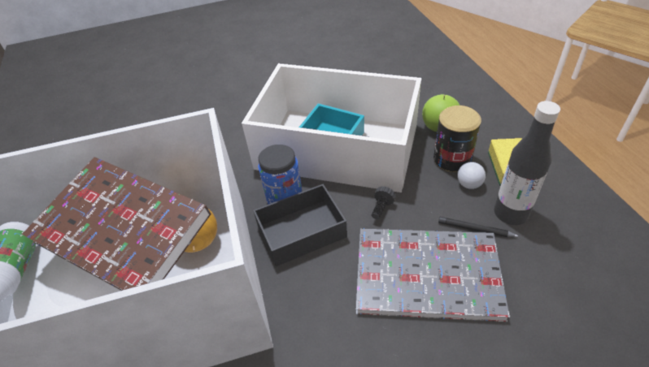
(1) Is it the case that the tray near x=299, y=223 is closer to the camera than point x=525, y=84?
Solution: Yes.
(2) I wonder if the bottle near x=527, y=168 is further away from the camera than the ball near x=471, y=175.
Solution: No.
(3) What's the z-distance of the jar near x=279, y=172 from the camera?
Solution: Estimated at 77.6 cm.
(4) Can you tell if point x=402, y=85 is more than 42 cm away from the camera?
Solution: Yes.
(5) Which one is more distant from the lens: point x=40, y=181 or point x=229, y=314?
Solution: Point x=40, y=181 is deeper.
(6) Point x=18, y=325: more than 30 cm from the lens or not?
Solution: Yes.
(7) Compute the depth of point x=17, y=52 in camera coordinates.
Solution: Maybe 132.5 cm.
